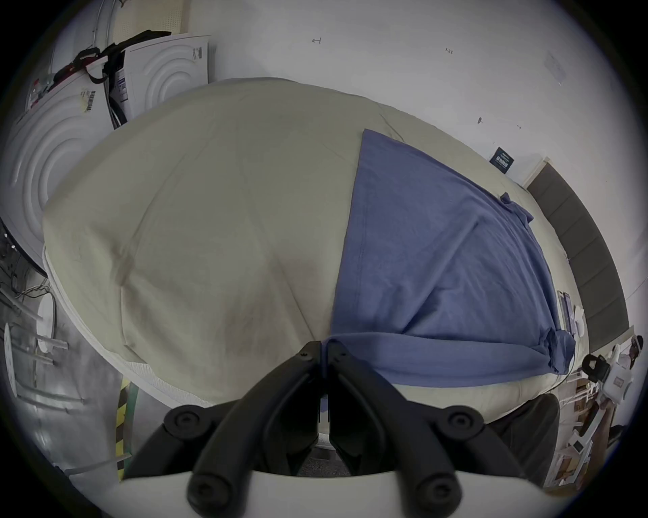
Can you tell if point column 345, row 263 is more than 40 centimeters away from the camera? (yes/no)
no
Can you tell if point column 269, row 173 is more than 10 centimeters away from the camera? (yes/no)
yes
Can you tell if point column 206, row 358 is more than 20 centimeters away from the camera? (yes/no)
no
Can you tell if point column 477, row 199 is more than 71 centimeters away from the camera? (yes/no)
no
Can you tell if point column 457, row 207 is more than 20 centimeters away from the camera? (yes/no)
yes
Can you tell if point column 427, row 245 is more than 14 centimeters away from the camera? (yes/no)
yes
